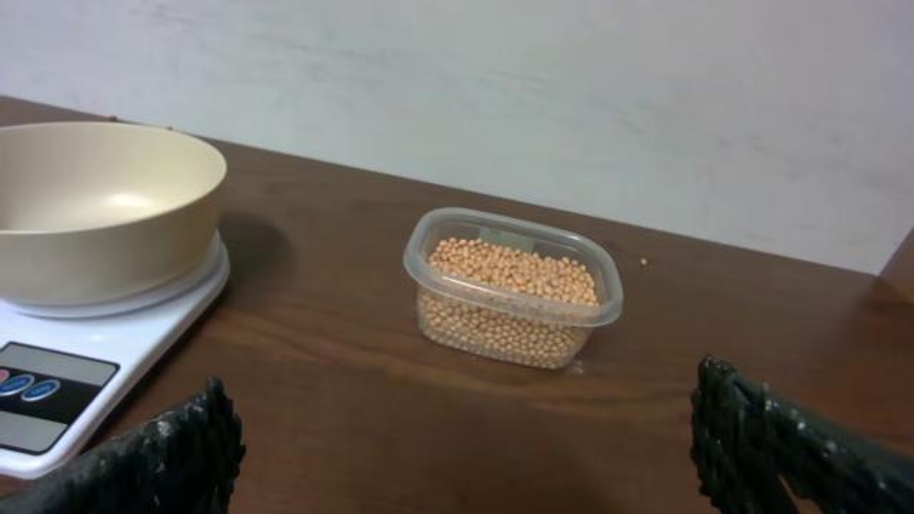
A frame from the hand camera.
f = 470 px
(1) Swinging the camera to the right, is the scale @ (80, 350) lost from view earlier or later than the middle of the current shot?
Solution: earlier
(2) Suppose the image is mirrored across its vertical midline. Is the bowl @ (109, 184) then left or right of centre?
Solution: right
